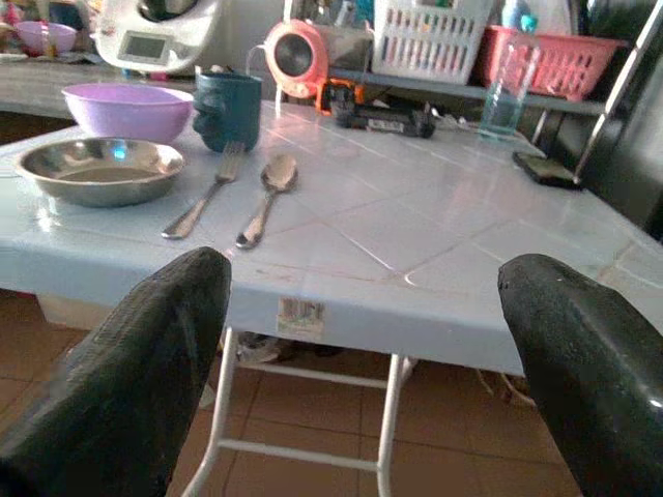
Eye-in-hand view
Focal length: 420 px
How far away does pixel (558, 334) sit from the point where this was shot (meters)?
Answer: 0.076 meters.
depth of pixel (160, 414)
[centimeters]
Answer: 6.6 centimeters.
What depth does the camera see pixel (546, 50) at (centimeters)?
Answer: 85.5 centimeters.
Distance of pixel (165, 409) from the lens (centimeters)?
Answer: 6.8 centimeters.
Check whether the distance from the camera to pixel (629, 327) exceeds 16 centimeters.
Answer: No.
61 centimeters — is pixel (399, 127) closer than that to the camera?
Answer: No.
